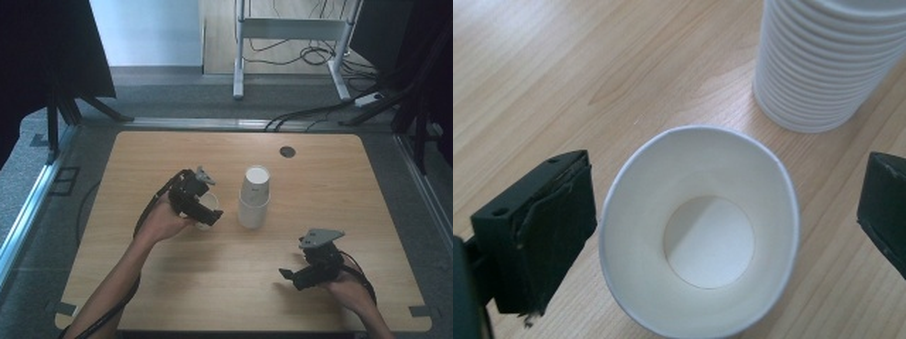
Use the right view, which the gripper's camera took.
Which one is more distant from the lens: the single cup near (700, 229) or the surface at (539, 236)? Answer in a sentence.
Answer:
The single cup near (700, 229) sits farther back.
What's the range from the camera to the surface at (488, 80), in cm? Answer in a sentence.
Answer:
I'd say 24 cm.
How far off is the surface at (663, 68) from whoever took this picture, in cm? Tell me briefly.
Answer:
Depth: 23 cm.
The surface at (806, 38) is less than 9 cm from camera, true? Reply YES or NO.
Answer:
NO
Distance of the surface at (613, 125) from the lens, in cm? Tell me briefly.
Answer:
Looks like 22 cm.
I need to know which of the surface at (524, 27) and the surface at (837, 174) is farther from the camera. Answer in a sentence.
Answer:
I think the surface at (524, 27).
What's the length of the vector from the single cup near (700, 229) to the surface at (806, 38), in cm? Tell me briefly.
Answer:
Around 12 cm.
